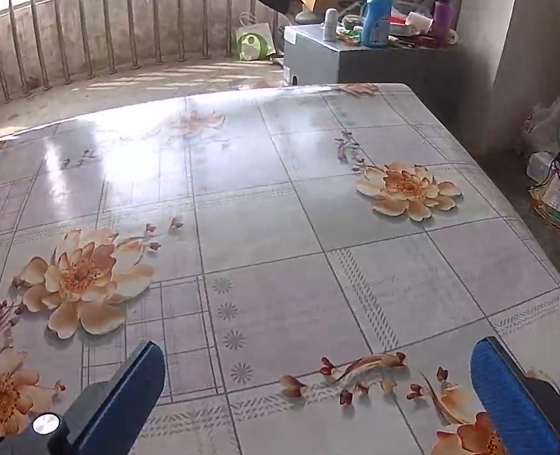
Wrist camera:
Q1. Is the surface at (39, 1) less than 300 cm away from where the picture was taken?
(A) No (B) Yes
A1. (B)

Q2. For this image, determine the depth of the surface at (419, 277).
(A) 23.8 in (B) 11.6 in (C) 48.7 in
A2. (B)

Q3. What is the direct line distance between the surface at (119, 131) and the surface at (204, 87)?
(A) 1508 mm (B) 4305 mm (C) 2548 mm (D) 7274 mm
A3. (A)

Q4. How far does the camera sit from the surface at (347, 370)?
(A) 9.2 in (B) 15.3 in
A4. (A)

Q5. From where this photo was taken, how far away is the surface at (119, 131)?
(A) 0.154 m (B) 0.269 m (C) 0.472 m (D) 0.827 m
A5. (C)

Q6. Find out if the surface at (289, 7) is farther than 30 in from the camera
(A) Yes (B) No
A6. (A)

